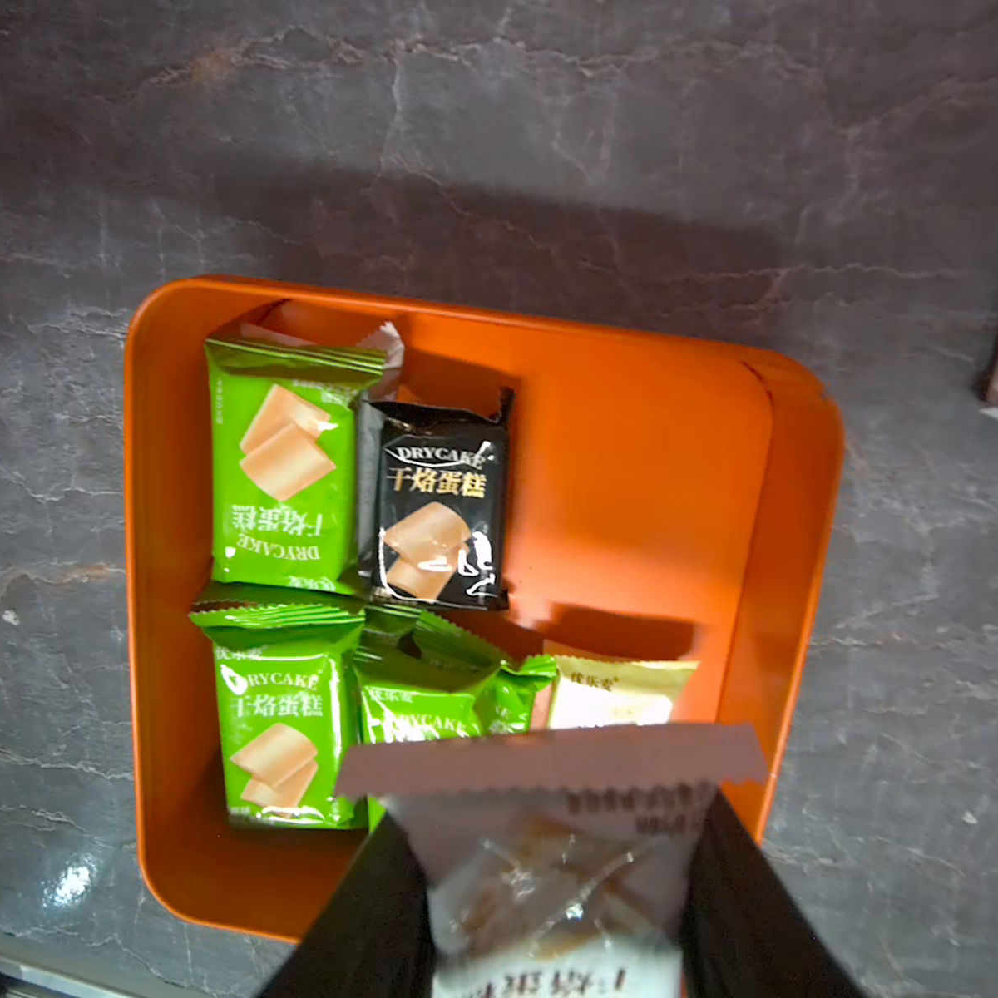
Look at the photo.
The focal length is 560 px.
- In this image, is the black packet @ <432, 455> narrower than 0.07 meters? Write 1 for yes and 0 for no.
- 1
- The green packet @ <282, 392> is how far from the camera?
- 0.170 meters.
